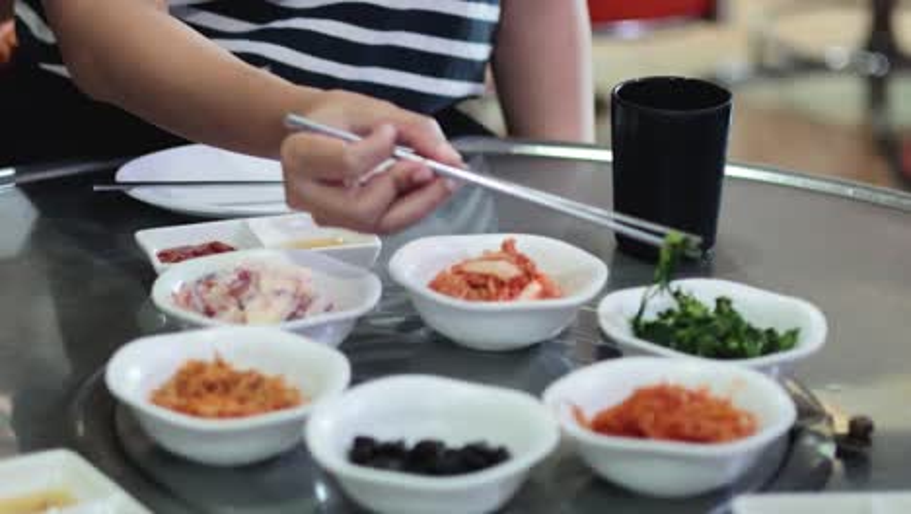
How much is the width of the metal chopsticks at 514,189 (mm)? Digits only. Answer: 7
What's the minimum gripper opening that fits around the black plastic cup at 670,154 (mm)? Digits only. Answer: 62
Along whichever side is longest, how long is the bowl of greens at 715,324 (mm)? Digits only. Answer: 117
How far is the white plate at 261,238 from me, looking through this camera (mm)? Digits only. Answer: 1305
